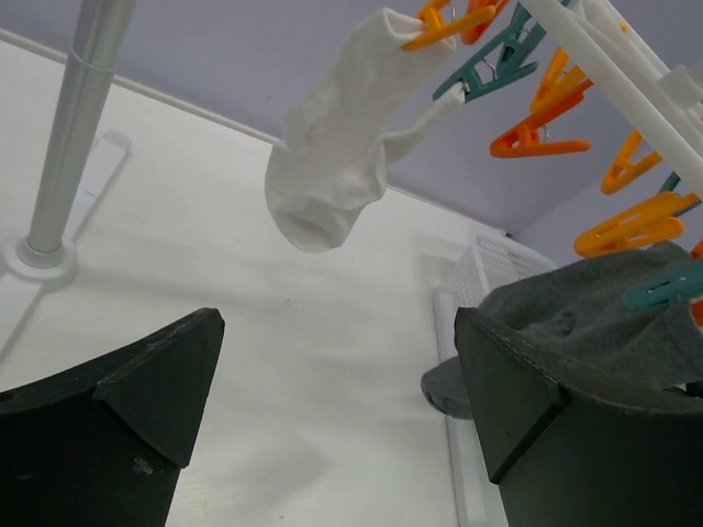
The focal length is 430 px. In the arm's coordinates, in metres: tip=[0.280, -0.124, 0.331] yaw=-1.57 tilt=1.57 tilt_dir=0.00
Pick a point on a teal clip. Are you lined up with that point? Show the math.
Teal clip: at (516, 52)
Where the gripper would land, going straight down: (132, 490)
Offset right in the image ~ 0.062 m
Offset up in the image ~ 0.149 m
Image right, in the arm's axes = (cos(yaw), sin(yaw)) = (cos(-1.57), sin(-1.57)) = (0.001, -1.000)
Image up, in the arm's axes = (-sin(yaw), cos(yaw)) = (1.000, 0.001)
Move = offset right * image right + offset up * image up = 0.062 * (0.001, -1.000) + 0.149 * (1.000, 0.001) = (0.149, -0.062) m
Goal = tip + move = (0.280, -0.124) + (0.149, -0.062) = (0.429, -0.186) m
Distance to move = sqrt(0.149**2 + (-0.062)**2) = 0.161 m
Lined up (within 0.02 m)? 0.161 >= 0.02, so no
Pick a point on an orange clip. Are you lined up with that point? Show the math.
Orange clip: at (437, 30)
Where the gripper would land, going straight down: (132, 490)
Offset right in the image ~ 0.028 m
Offset up in the image ~ 0.169 m
Image right, in the arm's axes = (cos(yaw), sin(yaw)) = (cos(-1.57), sin(-1.57)) = (0.001, -1.000)
Image up, in the arm's axes = (-sin(yaw), cos(yaw)) = (1.000, 0.001)
Move = offset right * image right + offset up * image up = 0.028 * (0.001, -1.000) + 0.169 * (1.000, 0.001) = (0.169, -0.028) m
Goal = tip + move = (0.280, -0.124) + (0.169, -0.028) = (0.449, -0.152) m
Distance to move = sqrt(0.169**2 + (-0.028)**2) = 0.171 m
Lined up (within 0.02 m)? 0.171 >= 0.02, so no
